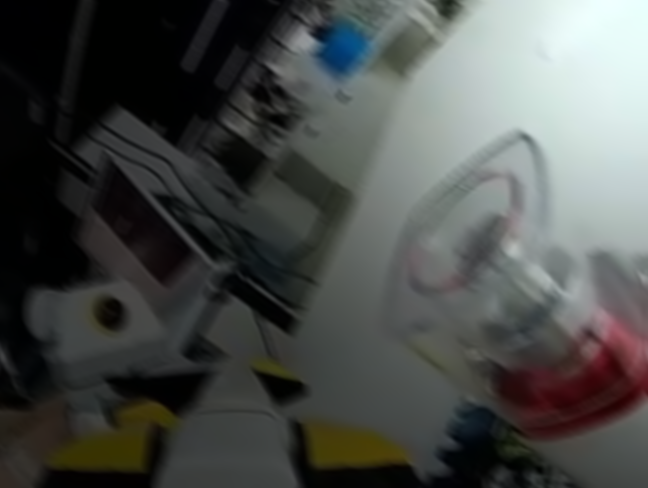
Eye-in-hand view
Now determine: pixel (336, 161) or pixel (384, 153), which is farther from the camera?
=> pixel (336, 161)
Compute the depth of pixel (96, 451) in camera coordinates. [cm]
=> roughly 8.0 cm
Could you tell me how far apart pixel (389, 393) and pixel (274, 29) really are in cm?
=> roughly 573.2 cm
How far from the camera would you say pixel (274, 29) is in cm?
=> roughly 530.4 cm
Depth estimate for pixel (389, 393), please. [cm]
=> roughly 35.6 cm
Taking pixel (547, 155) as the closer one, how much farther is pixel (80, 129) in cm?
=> roughly 400.7 cm
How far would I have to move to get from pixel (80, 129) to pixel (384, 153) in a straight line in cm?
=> roughly 459.8 cm
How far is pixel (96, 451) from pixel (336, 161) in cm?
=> roughly 324.7 cm
